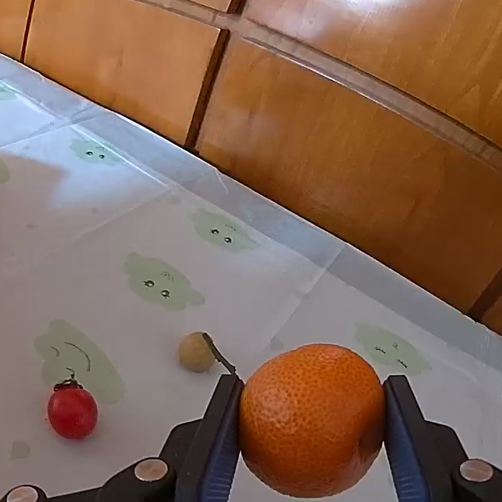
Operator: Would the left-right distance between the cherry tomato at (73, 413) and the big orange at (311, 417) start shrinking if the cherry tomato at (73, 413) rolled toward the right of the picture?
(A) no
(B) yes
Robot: (B)
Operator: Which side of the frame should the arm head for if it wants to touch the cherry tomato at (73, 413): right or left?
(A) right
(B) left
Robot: (B)
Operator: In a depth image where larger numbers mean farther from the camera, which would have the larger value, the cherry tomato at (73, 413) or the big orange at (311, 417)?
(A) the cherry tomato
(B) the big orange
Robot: (A)
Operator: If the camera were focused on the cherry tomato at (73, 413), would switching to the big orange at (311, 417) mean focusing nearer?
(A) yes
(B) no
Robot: (A)
